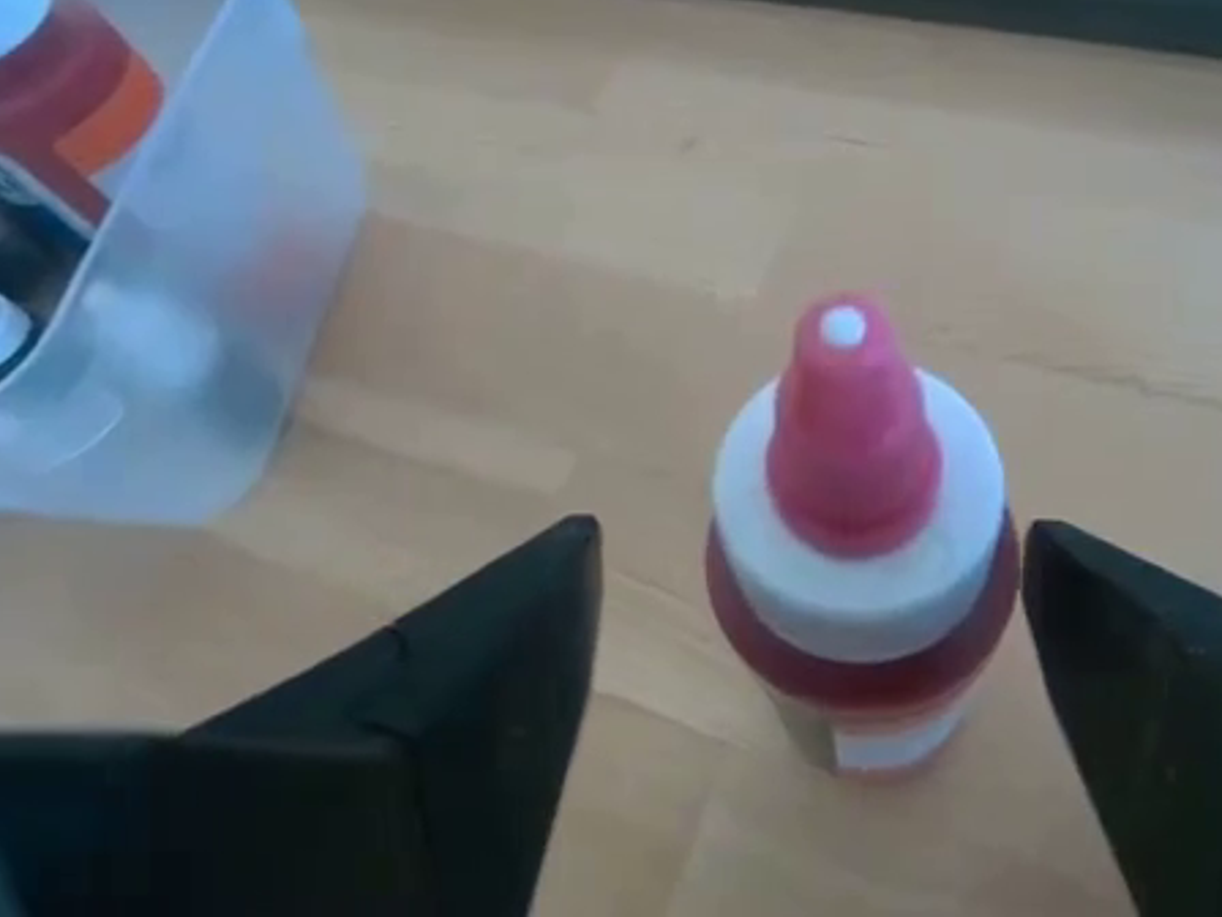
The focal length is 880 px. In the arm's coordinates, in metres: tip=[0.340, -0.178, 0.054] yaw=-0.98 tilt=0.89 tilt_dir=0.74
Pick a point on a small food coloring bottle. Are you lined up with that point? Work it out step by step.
Small food coloring bottle: pixel (857, 549)
Spot straight below the gripper: (819, 572)
Error right in the image ≈ 0.006 m
Error up in the image ≈ -0.010 m (as if seen from straight overhead; perspective puts the point's pixel above the landing spot)
Image right, in the arm's axes = (cos(yaw), sin(yaw)) = (cos(-0.98), sin(-0.98)) = (0.557, -0.830)
Image up, in the arm's axes = (-sin(yaw), cos(yaw)) = (0.830, 0.557)
Move = error right * image right + error up * image up = 0.006 * (0.557, -0.830) + (-0.010) * (0.830, 0.557) = (-0.005, -0.011) m
Goal = tip + move = (0.340, -0.178) + (-0.005, -0.011) = (0.335, -0.189) m
Length of the move = sqrt((-0.005)^2 + (-0.011)^2) = 0.012 m
Lined up (within 0.02 m)? 0.012 < 0.02, so yes
